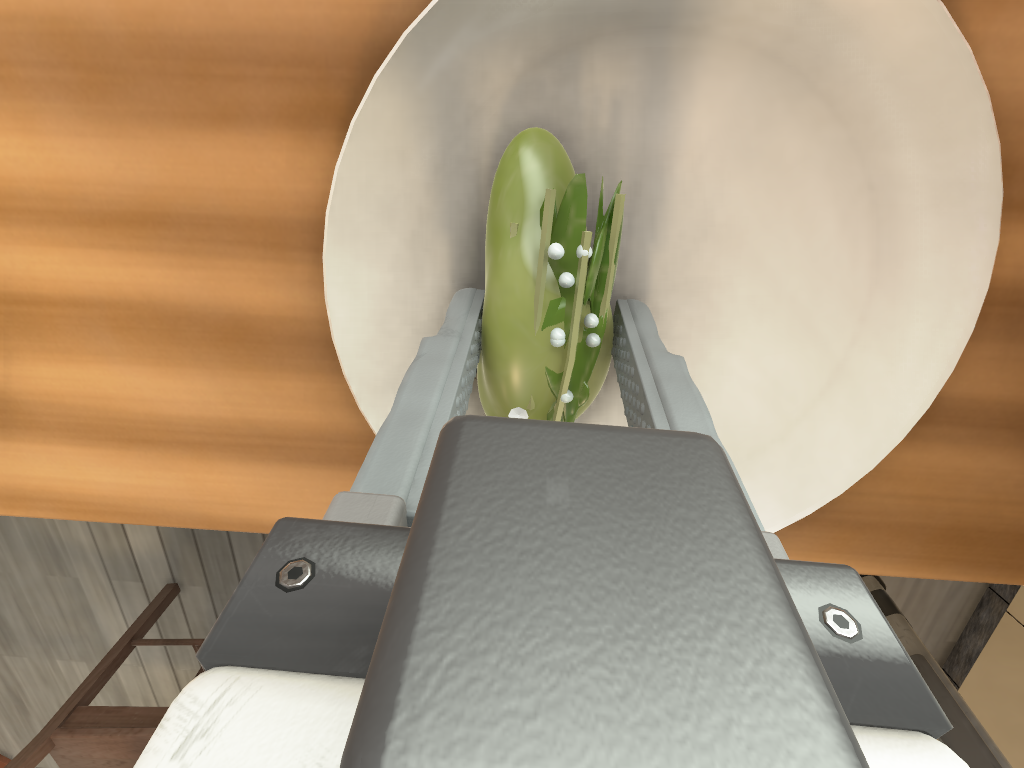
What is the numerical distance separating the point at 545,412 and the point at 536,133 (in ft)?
0.282

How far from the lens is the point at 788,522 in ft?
0.579

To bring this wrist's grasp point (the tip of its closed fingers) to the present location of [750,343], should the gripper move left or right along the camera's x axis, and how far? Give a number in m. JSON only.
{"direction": "right", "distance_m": 0.074}

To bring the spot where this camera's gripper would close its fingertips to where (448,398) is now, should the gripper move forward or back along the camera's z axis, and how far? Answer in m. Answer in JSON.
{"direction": "back", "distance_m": 0.058}

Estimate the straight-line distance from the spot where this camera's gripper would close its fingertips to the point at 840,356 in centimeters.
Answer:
10.8

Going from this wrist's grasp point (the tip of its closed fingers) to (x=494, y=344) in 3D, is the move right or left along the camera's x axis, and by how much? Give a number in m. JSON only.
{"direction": "left", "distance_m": 0.019}

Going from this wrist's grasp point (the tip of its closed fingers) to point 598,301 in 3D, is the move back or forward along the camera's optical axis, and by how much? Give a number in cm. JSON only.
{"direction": "back", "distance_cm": 2.4}

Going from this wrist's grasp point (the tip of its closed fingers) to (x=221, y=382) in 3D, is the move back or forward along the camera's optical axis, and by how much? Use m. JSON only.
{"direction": "forward", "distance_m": 0.026}

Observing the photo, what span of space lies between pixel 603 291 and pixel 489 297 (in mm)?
35

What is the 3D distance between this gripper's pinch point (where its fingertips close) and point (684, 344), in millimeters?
51

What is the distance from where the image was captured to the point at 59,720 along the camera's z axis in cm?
109.4

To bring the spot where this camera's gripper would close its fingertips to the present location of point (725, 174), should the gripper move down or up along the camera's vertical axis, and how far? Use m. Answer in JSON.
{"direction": "up", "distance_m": 0.043}

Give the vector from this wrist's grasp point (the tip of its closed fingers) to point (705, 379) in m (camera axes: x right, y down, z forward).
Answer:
(0.060, 0.023, 0.008)

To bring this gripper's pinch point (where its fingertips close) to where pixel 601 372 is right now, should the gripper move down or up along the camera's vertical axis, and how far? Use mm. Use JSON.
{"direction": "down", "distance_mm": 21}

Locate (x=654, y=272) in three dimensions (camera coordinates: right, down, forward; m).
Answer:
(0.050, -0.039, 0.161)

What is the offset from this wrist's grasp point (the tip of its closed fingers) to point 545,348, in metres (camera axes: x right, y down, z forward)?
(-0.003, 0.014, -0.025)

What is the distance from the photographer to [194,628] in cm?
156.4

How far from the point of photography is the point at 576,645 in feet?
0.102

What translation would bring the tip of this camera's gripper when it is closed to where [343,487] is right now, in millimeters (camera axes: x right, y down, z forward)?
(-90, 72, 43)

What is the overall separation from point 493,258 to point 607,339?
1.86 inches
